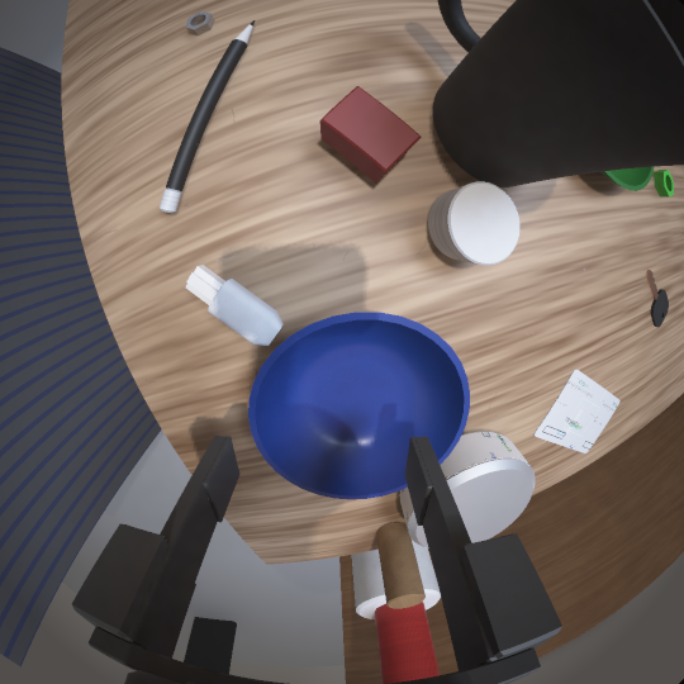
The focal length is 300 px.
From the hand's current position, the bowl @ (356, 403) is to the right.
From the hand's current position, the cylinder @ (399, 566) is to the right.
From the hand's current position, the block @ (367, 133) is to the right.
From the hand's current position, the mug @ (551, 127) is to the right.
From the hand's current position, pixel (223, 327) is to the left.
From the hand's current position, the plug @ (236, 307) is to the left.
